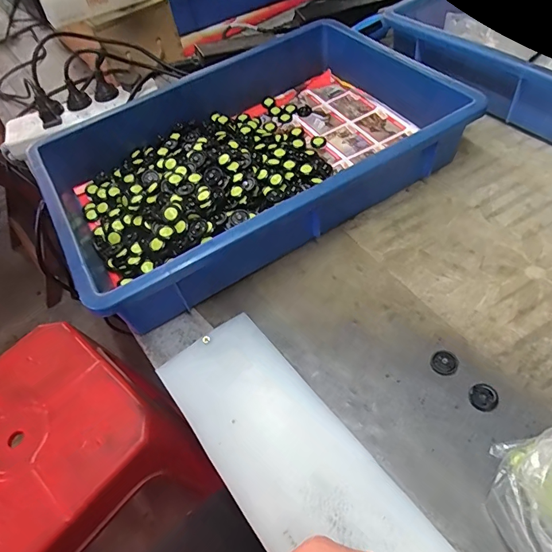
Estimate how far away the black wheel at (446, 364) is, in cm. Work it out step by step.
Opposite edges: (429, 363), (458, 363)
Physical span ≈ 2.3 cm
Span in pixels = 458 - 429 = 29 px
Focal length ≈ 420 px
Distance = focal length * physical span / span in pixels = 420 * 2.3 / 29 = 33.3 cm
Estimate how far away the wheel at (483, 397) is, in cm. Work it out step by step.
Opposite edges: (468, 397), (498, 397)
Physical span ≈ 2.3 cm
Span in pixels = 498 - 468 = 30 px
Distance = focal length * physical span / span in pixels = 420 * 2.3 / 30 = 32.2 cm
